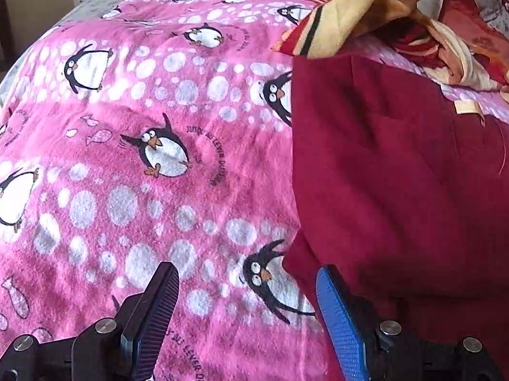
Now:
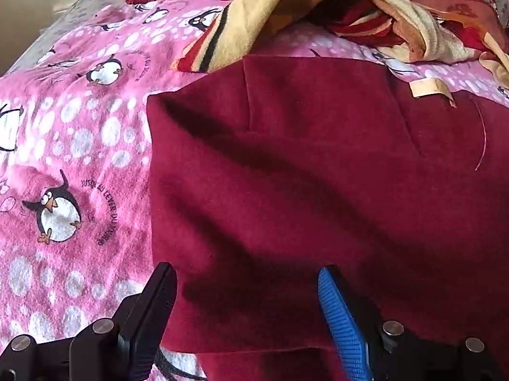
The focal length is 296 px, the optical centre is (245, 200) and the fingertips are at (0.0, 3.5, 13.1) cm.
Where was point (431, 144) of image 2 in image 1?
[468, 151]
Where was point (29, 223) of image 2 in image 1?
[130, 156]
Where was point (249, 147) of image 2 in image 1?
[360, 129]
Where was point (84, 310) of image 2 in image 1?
[194, 244]
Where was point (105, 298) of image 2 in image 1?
[217, 234]
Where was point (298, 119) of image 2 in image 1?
[388, 113]
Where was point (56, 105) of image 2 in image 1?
[155, 54]
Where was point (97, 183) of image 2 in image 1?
[204, 131]
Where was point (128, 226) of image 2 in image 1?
[237, 173]
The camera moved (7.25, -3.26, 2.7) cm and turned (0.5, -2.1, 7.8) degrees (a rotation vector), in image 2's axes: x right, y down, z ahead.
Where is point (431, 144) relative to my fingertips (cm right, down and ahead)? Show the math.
In image 1: (468, 151)
Lens distortion: too large to triangulate
Depth ≈ 18.6 cm
Right of the camera ≈ 13.8 cm
Down from the camera ≈ -4.2 cm
Offset = (right, down, depth) - fingertips = (13.8, -4.2, 18.6) - (0.0, 3.5, 13.1) = (13.8, -7.7, 5.5) cm
Between the fingers? no
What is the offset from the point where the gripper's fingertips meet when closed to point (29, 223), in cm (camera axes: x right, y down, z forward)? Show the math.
In image 1: (130, 156)
Lens distortion: too large to triangulate
Depth ≈ 15.9 cm
Right of the camera ≈ -14.5 cm
Down from the camera ≈ 1.5 cm
Offset = (right, down, depth) - fingertips = (-14.5, 1.5, 15.9) - (0.0, 3.5, 13.1) = (-14.5, -2.0, 2.8) cm
Between the fingers? no
